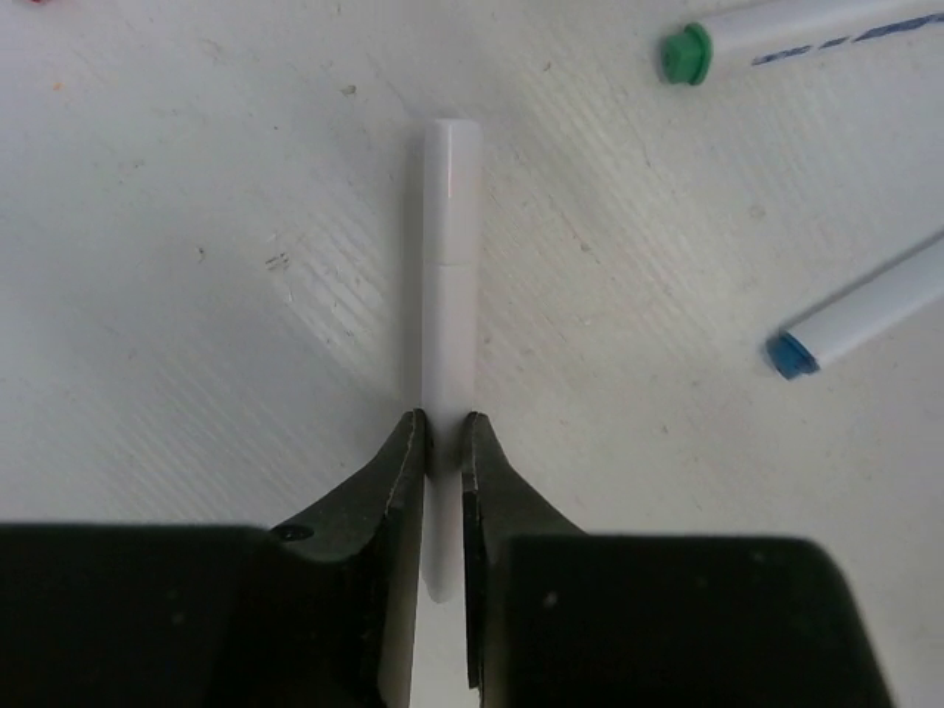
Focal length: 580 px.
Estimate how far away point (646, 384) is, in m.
0.156
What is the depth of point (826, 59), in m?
0.129
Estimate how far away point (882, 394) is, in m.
0.157
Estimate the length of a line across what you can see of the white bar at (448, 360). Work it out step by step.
Real span ≈ 12.2 cm
Edges: (444, 599), (453, 121)
Span in the image = √((453 - 444)² + (599 - 121)²) = 478 px
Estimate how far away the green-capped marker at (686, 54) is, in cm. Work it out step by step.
Real span ≈ 1.1 cm
Edges: (661, 54), (711, 54)
Span in the image = 711 - 661 = 50 px
Distance from the camera = focal length × real span / span in the image = 580 × 1.1 / 50 = 12.8 cm
